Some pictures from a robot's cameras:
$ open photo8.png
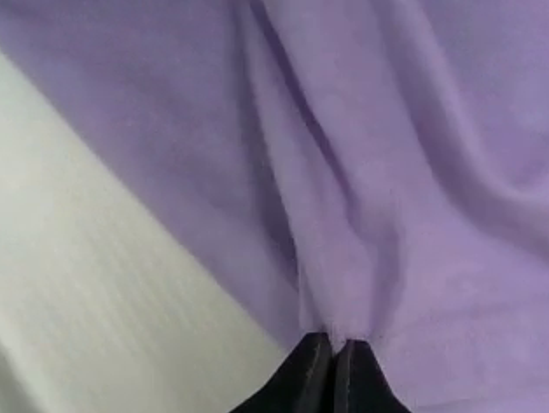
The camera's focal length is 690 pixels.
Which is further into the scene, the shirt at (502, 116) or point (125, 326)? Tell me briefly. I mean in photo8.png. Farther: point (125, 326)
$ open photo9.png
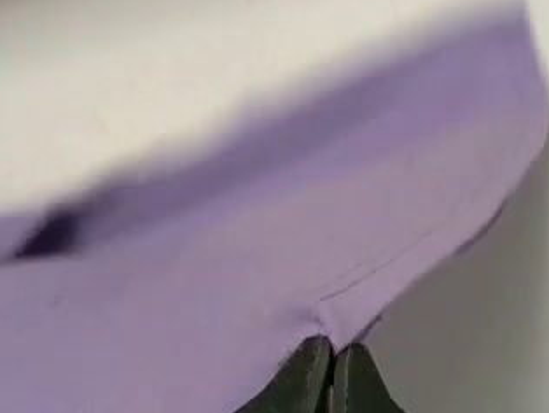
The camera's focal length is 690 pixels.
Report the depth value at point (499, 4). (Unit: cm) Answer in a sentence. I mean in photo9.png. Its depth is about 54 centimetres.
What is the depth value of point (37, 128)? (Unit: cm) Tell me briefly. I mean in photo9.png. Roughly 69 centimetres.
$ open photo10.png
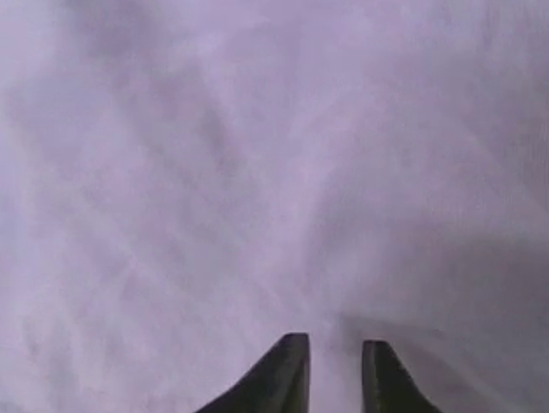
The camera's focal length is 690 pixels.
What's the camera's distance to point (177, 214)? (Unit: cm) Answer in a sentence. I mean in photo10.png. It's roughly 19 centimetres from the lens.
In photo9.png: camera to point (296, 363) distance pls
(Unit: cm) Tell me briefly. 13 centimetres from the camera.
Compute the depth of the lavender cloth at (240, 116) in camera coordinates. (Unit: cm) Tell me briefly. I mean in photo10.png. 16 centimetres.
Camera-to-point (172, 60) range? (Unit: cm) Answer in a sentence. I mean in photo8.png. Point (172, 60) sits about 19 centimetres away.
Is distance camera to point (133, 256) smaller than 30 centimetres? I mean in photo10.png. Yes
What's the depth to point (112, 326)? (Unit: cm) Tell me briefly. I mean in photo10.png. Around 23 centimetres.
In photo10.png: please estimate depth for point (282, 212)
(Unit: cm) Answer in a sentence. It's 17 centimetres away.
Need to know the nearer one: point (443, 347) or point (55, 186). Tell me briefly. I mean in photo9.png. Point (443, 347).
